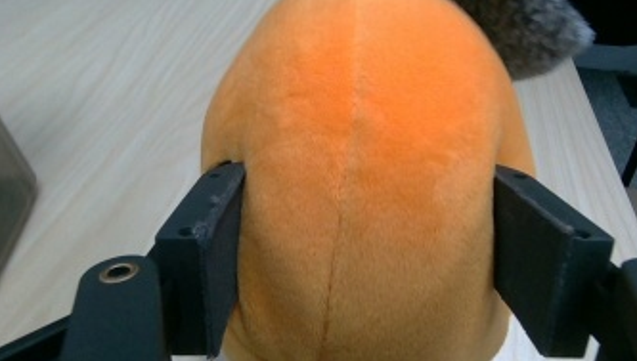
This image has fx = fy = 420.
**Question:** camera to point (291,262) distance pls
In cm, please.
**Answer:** 7.9 centimeters

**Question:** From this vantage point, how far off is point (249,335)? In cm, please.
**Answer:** 8.5 centimeters

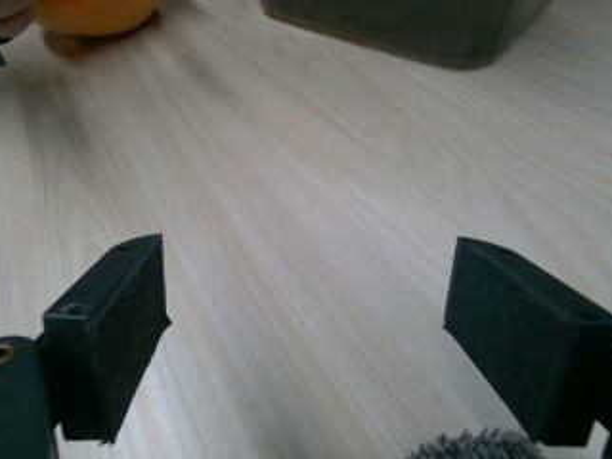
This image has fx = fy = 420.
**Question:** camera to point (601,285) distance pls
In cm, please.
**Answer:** 17.5 centimeters

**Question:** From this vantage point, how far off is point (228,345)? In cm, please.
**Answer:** 16.5 centimeters

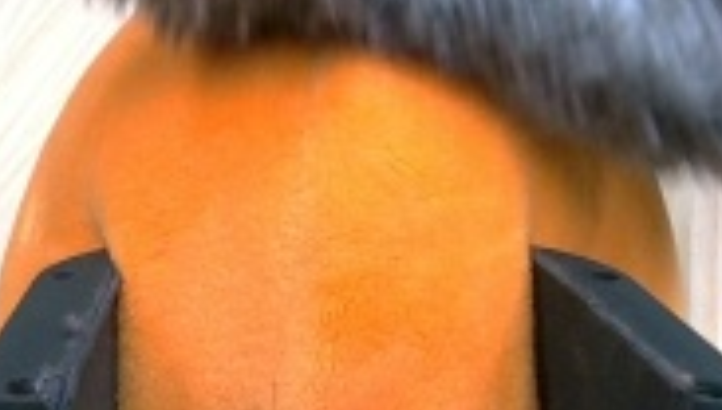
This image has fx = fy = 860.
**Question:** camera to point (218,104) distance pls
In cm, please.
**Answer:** 8.8 centimeters

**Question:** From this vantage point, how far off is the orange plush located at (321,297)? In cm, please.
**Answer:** 7.9 centimeters

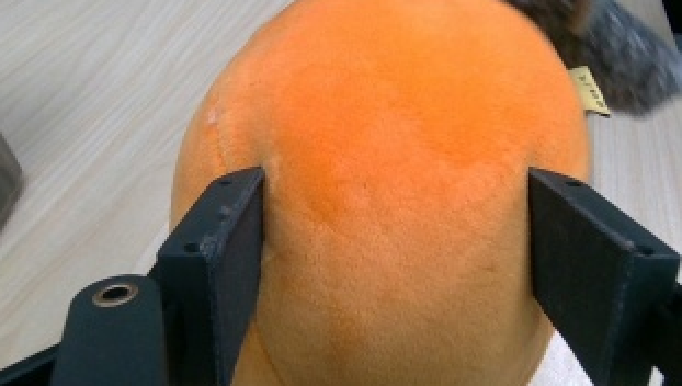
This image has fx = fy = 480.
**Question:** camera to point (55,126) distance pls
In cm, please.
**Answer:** 27.0 centimeters

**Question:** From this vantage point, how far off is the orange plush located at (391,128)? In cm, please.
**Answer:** 8.7 centimeters

